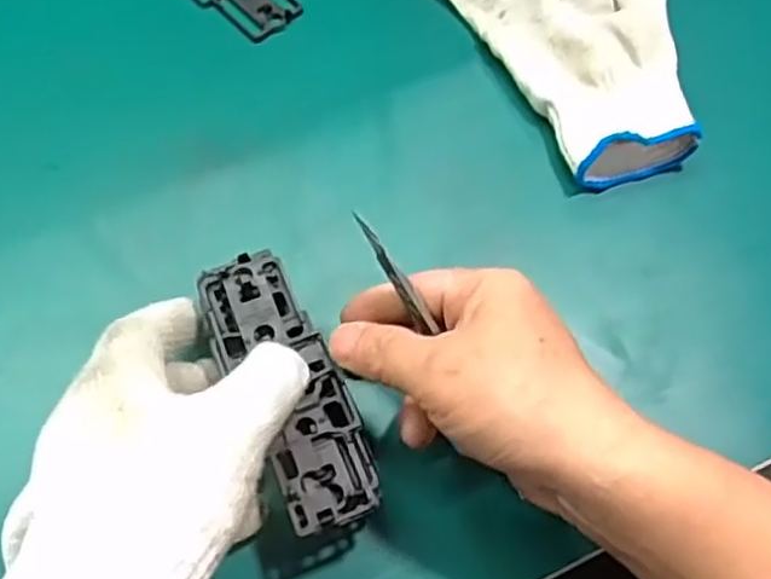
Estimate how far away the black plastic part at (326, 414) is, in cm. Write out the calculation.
Edge pixels: (229, 262), (352, 523)
True size ~ 12.5 cm
Size in the image = sqrt((352 - 229)**2 + (523 - 262)**2) = 289 px
Focal length ~ 810 px
Depth = focal length * true size / size in the image = 810 * 12.5 / 289 = 35.0 cm
